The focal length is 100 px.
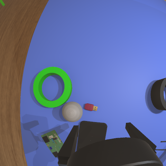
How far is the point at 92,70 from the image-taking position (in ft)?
0.911

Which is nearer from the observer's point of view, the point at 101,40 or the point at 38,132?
the point at 38,132

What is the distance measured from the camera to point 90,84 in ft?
0.889

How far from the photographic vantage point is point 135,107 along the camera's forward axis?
0.843ft

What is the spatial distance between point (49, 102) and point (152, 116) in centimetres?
32.1

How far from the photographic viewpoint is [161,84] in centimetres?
21.8

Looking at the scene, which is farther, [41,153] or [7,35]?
[7,35]

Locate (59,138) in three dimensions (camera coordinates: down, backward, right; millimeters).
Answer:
(160, -246, -71)

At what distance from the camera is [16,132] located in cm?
83.7

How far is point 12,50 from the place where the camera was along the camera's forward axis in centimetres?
100.6

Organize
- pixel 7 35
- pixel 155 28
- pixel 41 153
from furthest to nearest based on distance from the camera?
pixel 7 35
pixel 155 28
pixel 41 153

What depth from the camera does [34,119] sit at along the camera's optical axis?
256 millimetres

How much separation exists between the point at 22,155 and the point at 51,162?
1055 millimetres

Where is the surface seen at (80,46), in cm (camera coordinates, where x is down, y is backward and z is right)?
(-11.6, -29.2, -0.8)

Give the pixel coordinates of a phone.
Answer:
(91,133)

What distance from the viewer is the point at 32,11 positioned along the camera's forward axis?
112.3 centimetres

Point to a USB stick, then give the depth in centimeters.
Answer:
[90, 107], 25.4 centimeters

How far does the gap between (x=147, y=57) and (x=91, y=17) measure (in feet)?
0.856

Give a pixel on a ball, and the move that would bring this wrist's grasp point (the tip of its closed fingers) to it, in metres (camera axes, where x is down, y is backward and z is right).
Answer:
(72, 111), offset (-0.004, -0.075, -0.053)

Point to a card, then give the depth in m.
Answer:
(53, 142), 0.243 m

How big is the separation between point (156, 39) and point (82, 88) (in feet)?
1.235
